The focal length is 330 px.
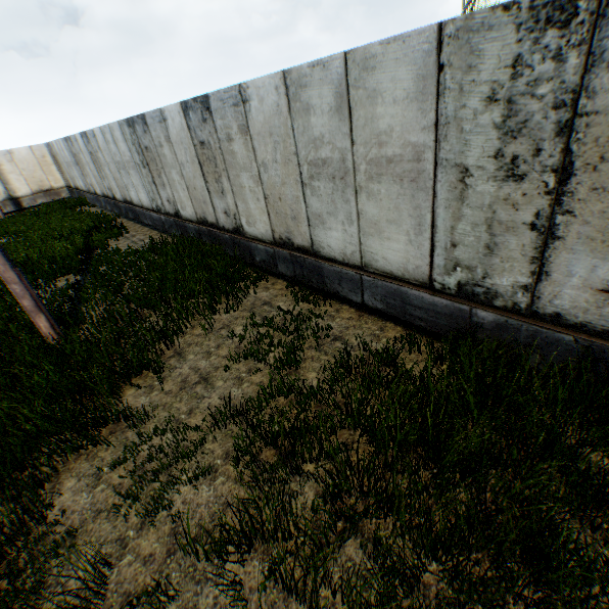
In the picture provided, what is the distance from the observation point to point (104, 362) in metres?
5.33

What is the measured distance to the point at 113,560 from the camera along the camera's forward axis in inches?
123

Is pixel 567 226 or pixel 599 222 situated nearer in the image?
pixel 599 222

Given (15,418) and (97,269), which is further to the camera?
(97,269)

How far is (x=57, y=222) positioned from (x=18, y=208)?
1147cm

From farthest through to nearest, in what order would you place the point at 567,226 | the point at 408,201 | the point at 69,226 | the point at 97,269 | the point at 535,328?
the point at 69,226 > the point at 97,269 > the point at 408,201 > the point at 535,328 > the point at 567,226

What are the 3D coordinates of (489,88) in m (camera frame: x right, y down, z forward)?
(1.75, -2.04, 3.04)

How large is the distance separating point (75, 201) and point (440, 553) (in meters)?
25.7

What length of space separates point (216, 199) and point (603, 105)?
7303 mm

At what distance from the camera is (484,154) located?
3.32 metres

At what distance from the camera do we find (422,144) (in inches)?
148

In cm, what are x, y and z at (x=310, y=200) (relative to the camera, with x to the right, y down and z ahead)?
(10, -179, 562)

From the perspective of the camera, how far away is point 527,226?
3.33 meters

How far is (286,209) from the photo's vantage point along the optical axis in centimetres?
623

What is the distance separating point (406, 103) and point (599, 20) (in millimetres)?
1675

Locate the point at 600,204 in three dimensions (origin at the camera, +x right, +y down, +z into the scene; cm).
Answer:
(262, -88, 283)

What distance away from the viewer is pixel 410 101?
3.63 m

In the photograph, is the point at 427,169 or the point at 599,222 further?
the point at 427,169

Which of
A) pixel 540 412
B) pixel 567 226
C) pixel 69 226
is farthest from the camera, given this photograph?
pixel 69 226

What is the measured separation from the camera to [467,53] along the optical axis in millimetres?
3044

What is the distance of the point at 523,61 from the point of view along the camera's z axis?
2.78 metres

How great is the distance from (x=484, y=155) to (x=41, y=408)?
628cm

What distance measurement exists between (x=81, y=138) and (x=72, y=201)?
6.40m
